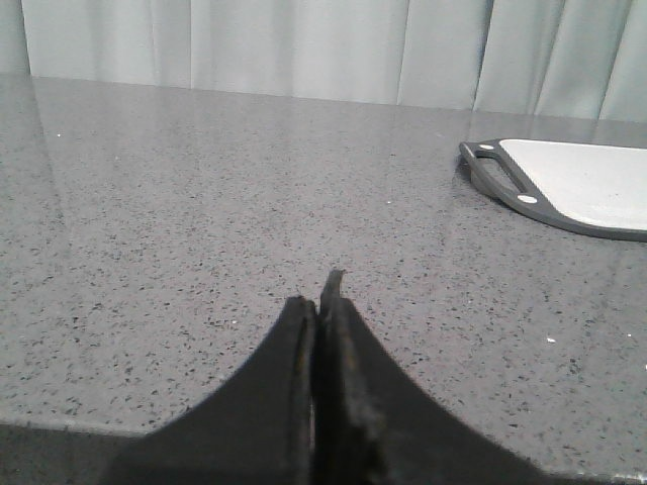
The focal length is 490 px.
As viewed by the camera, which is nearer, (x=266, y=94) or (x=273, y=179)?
(x=273, y=179)

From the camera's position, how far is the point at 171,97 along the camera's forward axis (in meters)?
0.715

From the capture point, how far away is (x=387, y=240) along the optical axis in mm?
344

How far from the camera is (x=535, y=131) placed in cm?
66.2

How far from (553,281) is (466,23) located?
52.0 centimetres

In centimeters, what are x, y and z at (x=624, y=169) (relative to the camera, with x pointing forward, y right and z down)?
(50.6, 30.3, -5.2)

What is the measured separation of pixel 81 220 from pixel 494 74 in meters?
0.616

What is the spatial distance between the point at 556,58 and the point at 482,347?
0.626 m

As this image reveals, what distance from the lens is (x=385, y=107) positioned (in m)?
0.751

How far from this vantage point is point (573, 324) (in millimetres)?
268

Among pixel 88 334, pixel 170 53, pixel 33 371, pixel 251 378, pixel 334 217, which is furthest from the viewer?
pixel 170 53

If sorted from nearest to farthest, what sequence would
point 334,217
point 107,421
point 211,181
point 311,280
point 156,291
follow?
point 107,421, point 156,291, point 311,280, point 334,217, point 211,181

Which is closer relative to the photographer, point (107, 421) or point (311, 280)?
point (107, 421)

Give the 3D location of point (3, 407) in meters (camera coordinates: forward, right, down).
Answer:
(0.195, -0.125, 0.073)

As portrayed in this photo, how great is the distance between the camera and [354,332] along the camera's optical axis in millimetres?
101

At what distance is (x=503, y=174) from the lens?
48.8cm

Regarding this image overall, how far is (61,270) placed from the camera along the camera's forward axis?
11.25 inches

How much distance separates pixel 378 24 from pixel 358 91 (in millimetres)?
99

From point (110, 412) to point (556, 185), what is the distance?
403mm

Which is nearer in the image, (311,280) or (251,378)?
(251,378)

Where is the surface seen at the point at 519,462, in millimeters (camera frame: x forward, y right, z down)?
(61, 24, 30)

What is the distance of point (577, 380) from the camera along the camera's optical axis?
0.750 ft

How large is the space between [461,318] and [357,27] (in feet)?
1.880
